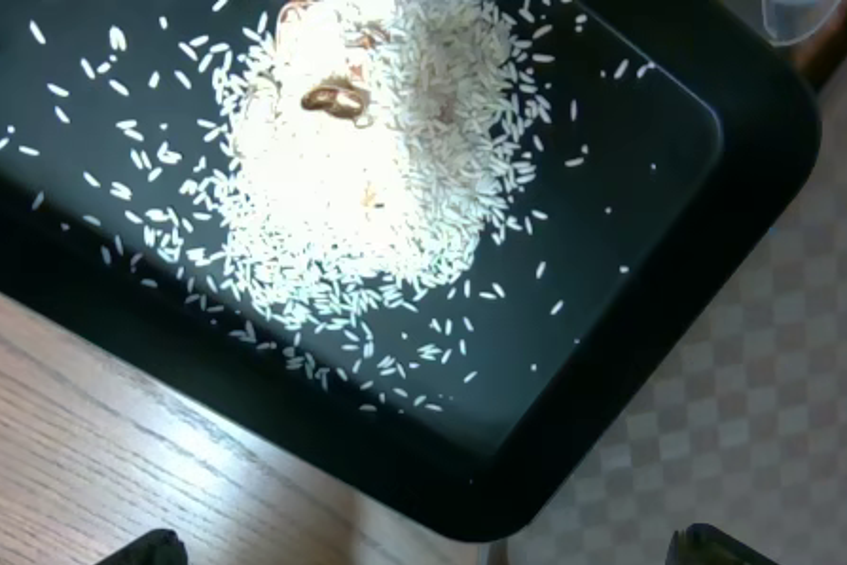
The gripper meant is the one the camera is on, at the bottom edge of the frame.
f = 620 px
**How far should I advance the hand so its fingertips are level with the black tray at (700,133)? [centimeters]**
15.8

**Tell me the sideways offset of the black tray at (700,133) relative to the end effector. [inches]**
right by 3.9

